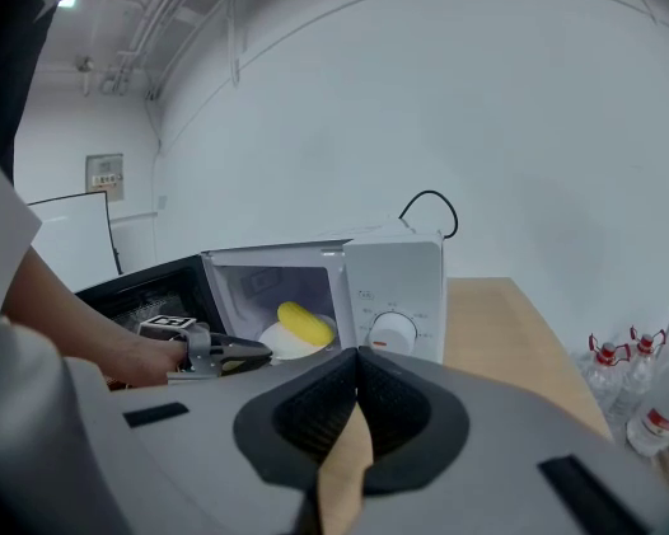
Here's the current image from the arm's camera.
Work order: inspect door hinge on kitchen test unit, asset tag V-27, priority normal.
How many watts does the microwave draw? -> Can't tell from the photo.
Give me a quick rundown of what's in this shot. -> A white microwave sits open on a light wood table against a pale wall, with a yellow item on a white plate at its opening. A person's hand is holding a gripper near it from the left, and another gripper with black fingers fills the foreground. A few clear bottles with red tops are off to the right.
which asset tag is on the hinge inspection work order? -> The asset tag is V-27.
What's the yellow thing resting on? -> A white plate
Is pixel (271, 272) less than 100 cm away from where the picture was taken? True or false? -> true
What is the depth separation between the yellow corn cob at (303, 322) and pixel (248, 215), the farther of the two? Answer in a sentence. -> Taking the yellow corn cob at (303, 322) as the reference, pixel (248, 215) is farther away by 69 cm.
